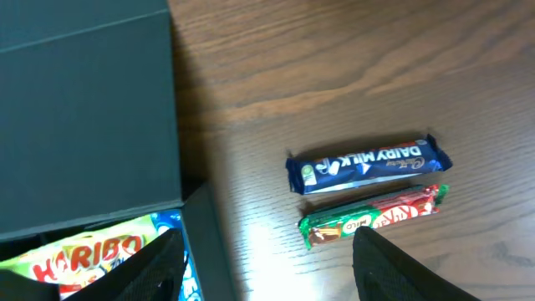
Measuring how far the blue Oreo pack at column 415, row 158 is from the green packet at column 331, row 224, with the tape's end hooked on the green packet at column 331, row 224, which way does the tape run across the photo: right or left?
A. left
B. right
B.
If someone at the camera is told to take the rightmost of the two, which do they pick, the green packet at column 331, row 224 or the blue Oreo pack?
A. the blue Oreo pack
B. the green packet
A.
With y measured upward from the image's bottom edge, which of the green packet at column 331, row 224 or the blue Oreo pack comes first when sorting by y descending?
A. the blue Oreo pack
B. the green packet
A.
